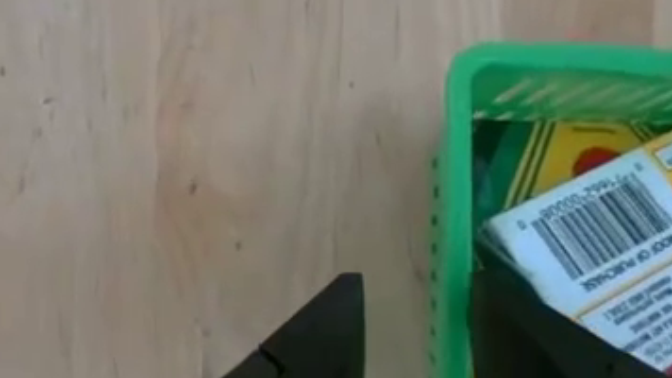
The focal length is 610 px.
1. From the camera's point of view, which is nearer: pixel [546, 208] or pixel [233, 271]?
pixel [546, 208]
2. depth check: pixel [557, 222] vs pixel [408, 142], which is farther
pixel [408, 142]
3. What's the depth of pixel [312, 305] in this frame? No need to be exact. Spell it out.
ninety millimetres
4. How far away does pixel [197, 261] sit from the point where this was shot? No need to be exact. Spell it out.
one hundred sixty-three millimetres
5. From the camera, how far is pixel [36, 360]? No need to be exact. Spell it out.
one hundred fifty-seven millimetres
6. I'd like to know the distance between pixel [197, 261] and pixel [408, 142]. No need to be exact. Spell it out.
sixty-six millimetres
